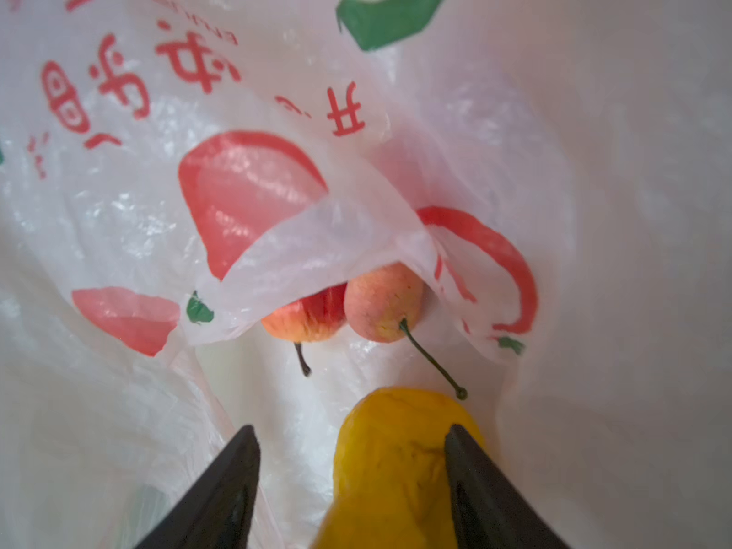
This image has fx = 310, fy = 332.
Does the yellow fruit at pixel <392, 470> or point <675, 106> sit farther from the camera?
=> point <675, 106>
Report the depth value at point <378, 359>.
=> ~0.16 meters
In this picture, how far from the camera is point <600, 403>?
=> ~0.12 meters
Order point <578, 346> and point <347, 516> by distance to the camera: which is closest?
=> point <347, 516>
Looking at this photo, what's the depth of point <615, 114>?
=> ~0.13 meters
